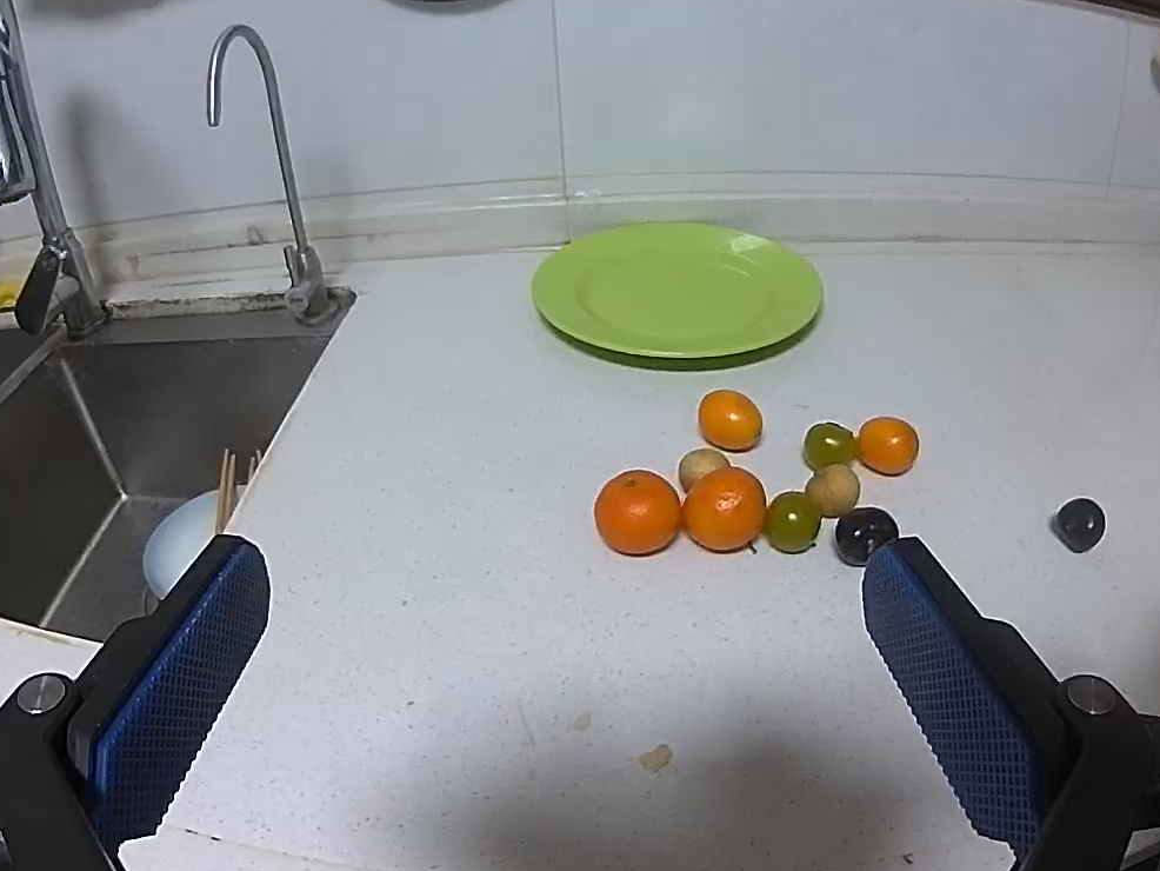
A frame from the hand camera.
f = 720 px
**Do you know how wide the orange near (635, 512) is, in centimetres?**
3.9cm

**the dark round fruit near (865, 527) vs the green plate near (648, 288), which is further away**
the green plate

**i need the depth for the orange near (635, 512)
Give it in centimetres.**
32.0cm

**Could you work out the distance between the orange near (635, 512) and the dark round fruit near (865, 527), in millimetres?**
107mm

